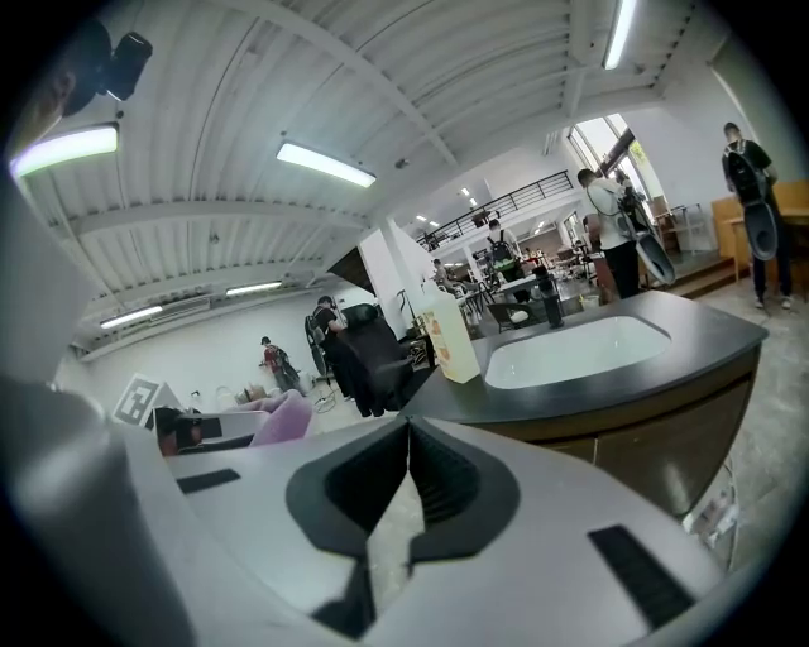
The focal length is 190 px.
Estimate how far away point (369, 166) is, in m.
2.108
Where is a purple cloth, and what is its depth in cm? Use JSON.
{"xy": [291, 410], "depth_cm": 17.7}
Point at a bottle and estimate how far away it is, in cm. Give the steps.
Location: (443, 317)
Opposite edges: (428, 282), (466, 380)
Span in pixels = √((466 - 428)² + (380 - 282)²) = 105 px
Actual span ≈ 26.7 cm
Distance = focal length × actual span / span in pixels = 190 × 26.7 / 105 = 48.3 cm
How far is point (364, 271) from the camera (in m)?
4.742
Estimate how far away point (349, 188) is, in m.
2.430
